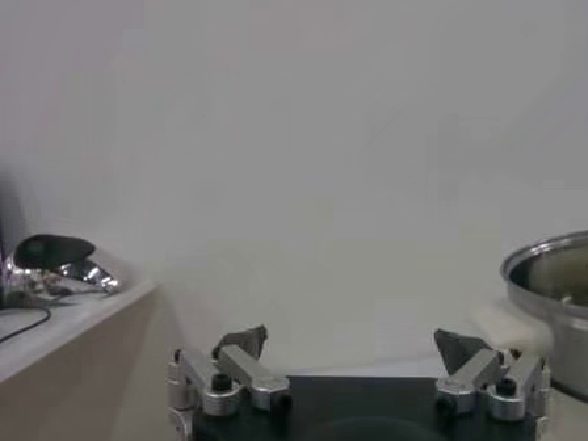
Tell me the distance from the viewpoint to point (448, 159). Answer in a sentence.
Point (448, 159) sits about 67.4 centimetres away.
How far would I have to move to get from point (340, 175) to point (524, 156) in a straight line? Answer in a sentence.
The distance is about 29.3 centimetres.
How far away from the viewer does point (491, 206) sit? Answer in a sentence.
It's about 67.0 centimetres away.
